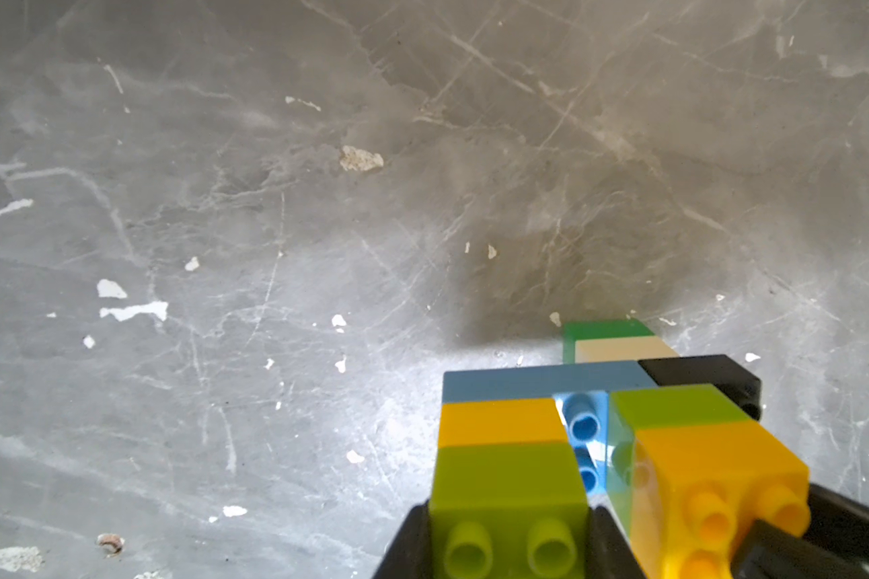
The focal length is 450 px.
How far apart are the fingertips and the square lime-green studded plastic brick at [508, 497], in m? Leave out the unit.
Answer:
0.014
